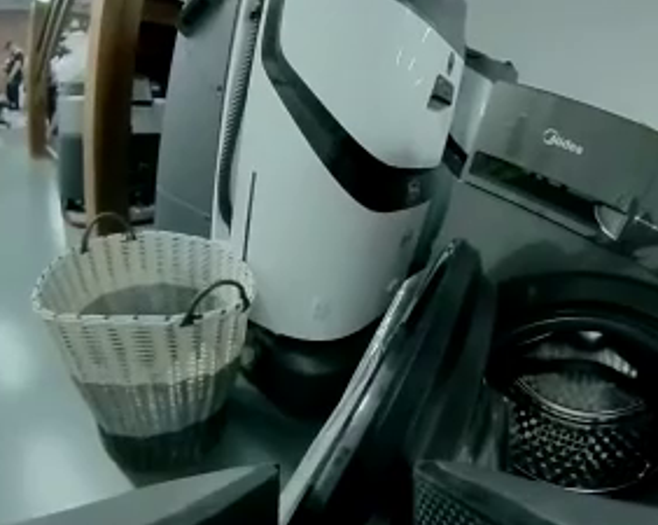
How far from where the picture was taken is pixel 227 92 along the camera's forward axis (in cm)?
71.0

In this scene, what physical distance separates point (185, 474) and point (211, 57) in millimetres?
931

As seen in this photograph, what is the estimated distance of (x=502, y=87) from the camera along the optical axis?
0.375m

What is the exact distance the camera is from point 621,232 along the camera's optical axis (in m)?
0.305

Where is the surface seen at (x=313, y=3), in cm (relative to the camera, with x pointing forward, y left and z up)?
(58.5, 3.1, 48.4)

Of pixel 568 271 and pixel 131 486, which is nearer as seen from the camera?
pixel 568 271

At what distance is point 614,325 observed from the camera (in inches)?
13.10

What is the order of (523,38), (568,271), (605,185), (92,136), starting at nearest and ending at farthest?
1. (605,185)
2. (568,271)
3. (92,136)
4. (523,38)

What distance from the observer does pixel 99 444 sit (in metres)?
0.686

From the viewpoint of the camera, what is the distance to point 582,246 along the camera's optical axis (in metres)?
0.337

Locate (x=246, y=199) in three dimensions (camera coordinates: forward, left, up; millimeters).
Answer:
(747, 177, 136)

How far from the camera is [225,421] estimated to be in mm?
773

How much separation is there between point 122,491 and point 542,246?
888 mm

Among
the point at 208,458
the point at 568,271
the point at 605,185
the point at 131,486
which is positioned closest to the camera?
the point at 605,185

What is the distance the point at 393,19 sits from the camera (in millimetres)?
576

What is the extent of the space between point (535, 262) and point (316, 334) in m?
0.530

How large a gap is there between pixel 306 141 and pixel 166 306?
20.67 inches

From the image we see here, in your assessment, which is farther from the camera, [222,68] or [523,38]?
[523,38]

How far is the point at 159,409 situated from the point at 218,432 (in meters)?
0.216

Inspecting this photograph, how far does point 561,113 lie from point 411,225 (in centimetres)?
52.6

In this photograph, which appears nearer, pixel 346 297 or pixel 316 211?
pixel 316 211

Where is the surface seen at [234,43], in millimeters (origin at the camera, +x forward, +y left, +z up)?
(679, 200, 465)

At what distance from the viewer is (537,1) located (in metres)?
1.319
